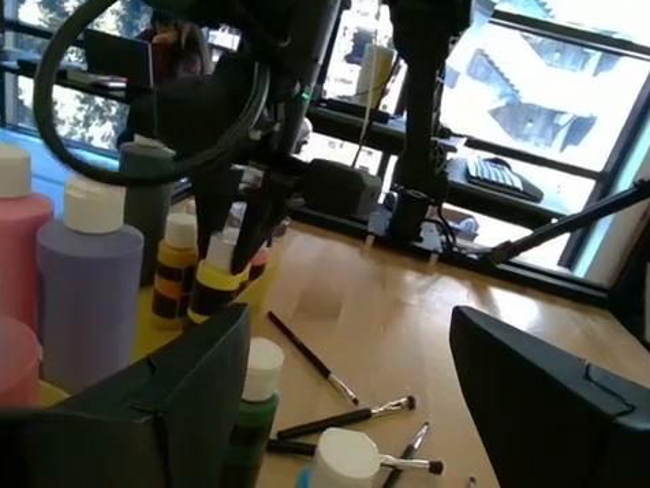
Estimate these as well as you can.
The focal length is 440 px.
[request] is the dark handle at (361, 414) on the right or left of the robot hand in this shot?
[reply] right
[request] The dark handle at (361, 414) needs to end up where the silver ferrule at (336, 380) is; how far left/right, up/down and forward/back should it go by the camera's axes? Give it in centimetres.
[reply] left by 1.7 cm, up by 1.7 cm and forward by 3.3 cm
